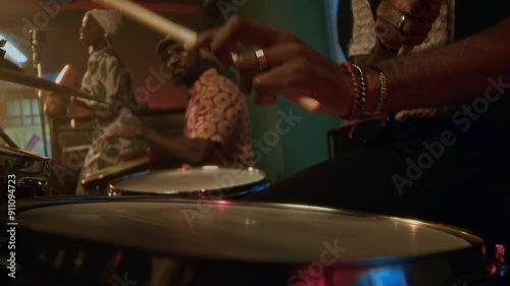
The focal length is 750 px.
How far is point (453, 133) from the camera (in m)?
1.171
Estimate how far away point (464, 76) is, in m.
0.985
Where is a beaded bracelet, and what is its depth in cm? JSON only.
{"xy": [356, 91], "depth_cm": 92.8}
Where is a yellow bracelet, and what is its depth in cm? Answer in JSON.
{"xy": [381, 89], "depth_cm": 95.2}
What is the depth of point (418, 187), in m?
1.148
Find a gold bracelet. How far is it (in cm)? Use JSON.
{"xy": [362, 88], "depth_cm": 93.3}
